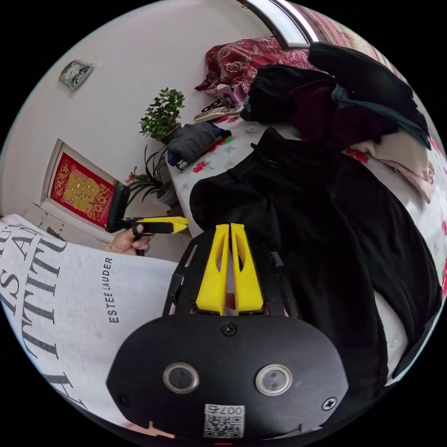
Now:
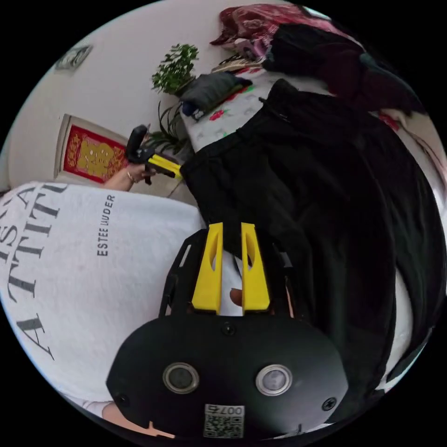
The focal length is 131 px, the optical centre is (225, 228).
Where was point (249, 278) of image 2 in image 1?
moved
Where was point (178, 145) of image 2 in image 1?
[162, 188]
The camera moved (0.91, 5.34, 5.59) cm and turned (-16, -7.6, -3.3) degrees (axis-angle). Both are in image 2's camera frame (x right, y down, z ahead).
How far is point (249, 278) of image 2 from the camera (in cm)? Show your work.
In image 1: it moved, so can't triangulate
Depth ~ 7.2 cm
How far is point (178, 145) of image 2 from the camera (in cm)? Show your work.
In image 1: (162, 188)
Lens distortion: too large to triangulate
Depth ~ 121.4 cm
